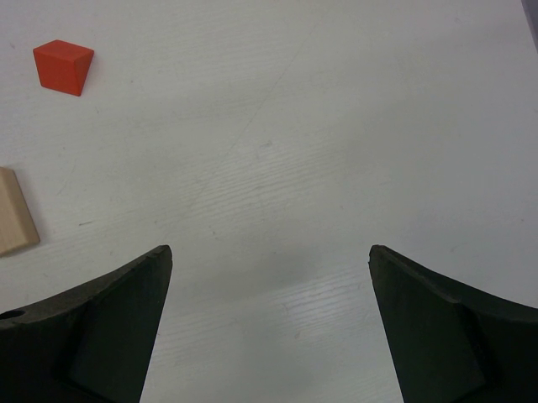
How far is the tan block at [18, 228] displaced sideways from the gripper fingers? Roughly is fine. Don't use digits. Left eighteen centimetres.
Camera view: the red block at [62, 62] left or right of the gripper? Left.
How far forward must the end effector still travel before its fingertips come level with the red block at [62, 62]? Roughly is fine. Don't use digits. Fourteen centimetres.
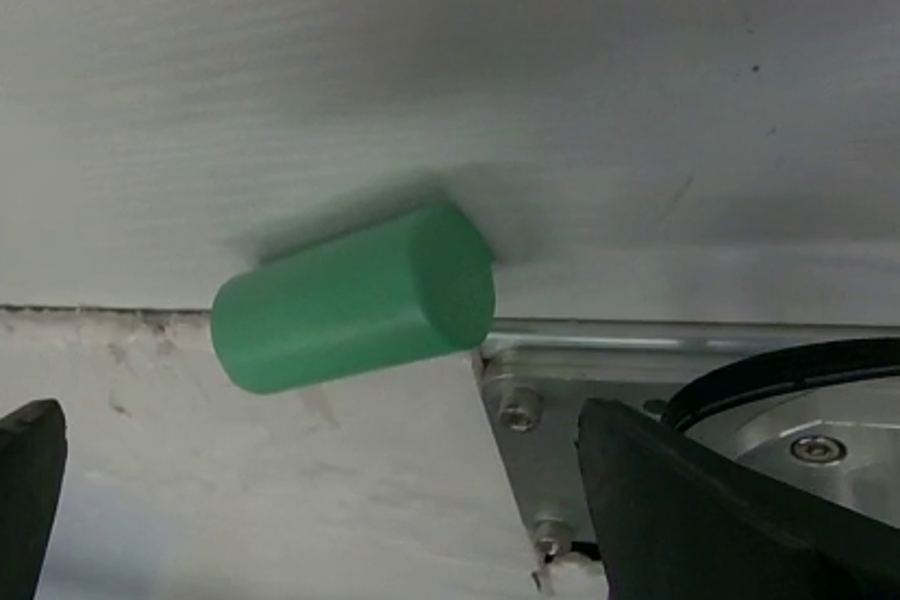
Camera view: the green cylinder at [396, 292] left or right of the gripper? Right.
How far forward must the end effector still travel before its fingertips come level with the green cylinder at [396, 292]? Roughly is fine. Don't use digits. Two centimetres.
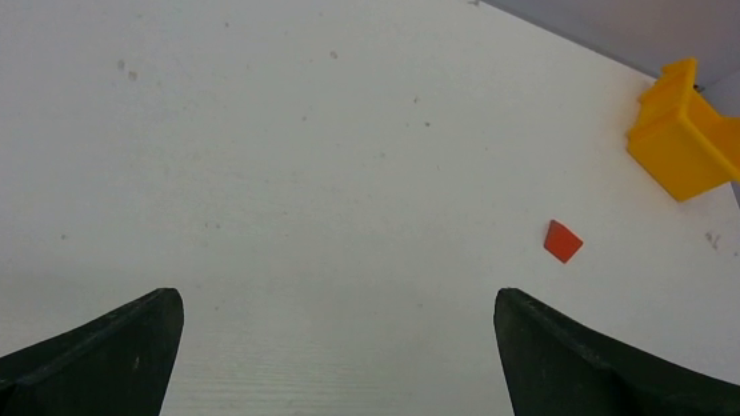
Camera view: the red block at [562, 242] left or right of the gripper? Right.
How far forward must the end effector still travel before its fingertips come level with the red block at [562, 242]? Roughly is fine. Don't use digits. Twenty-six centimetres.
